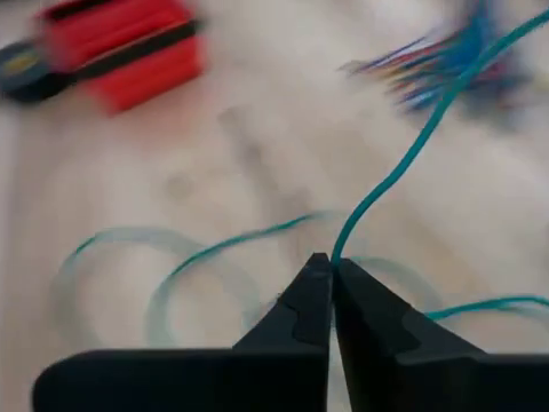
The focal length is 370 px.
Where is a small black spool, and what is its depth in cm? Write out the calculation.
Pixel: (23, 76)
Edge pixels: (5, 97), (42, 55)
Size in pixels = √((42 - 5)² + (97 - 55)²) = 56 px
Real size ≈ 5.0 cm
Depth = focal length · real size / size in pixels = 370 · 5.0 / 56 = 33.0 cm
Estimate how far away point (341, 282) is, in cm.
8.7
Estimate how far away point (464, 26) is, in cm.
32.3
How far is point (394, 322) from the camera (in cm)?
6.7
